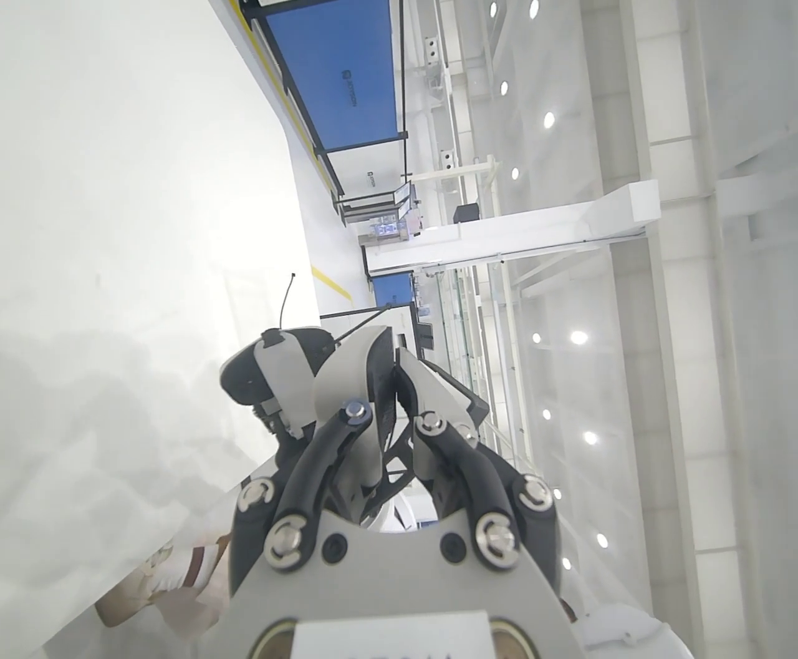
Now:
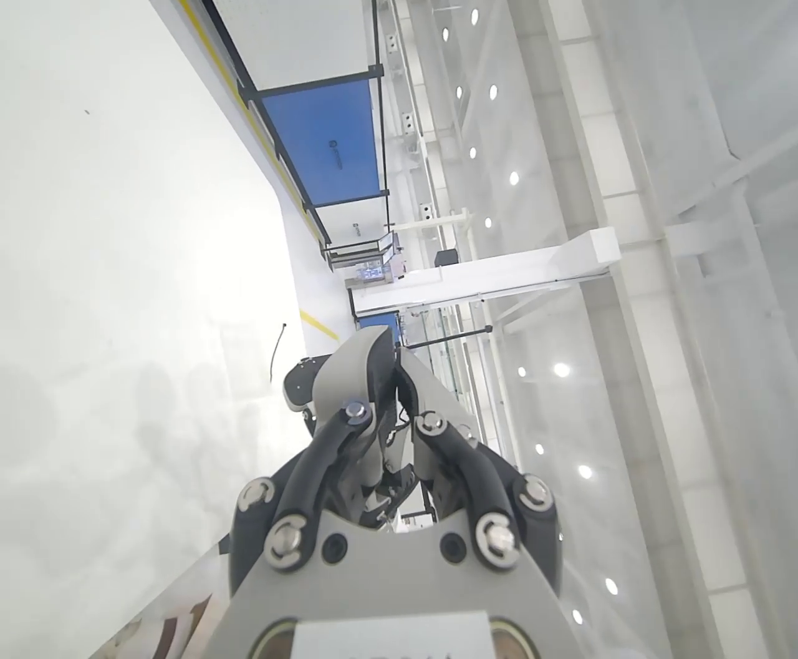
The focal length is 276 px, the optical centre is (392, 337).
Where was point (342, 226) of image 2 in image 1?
[356, 175]
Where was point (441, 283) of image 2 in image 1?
[459, 241]
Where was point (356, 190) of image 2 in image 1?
[371, 132]
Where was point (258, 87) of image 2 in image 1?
[262, 3]
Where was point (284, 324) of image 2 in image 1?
[293, 274]
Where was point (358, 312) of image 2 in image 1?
[371, 271]
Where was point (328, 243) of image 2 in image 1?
[340, 195]
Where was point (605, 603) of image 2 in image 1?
[594, 555]
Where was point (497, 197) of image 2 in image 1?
[528, 143]
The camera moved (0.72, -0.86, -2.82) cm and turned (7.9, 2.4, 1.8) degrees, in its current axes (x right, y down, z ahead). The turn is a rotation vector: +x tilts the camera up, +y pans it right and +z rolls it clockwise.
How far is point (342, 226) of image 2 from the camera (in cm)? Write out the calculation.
Match in image 1: (356, 175)
Lens distortion: small
Without the rotation = (356, 175) rotated by (-7.9, -2.4, -1.8) degrees = (343, 223)
Shift in y = 223 − 226 = -3 px, too small to triangulate
Depth ≈ 273.9 cm
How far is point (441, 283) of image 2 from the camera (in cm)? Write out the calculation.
Match in image 1: (459, 241)
Lens distortion: small
Without the rotation = (459, 241) rotated by (-7.9, -2.4, -1.8) degrees = (442, 281)
Shift in y = 281 − 283 = -2 px, too small to triangulate
Depth ≈ 329.5 cm
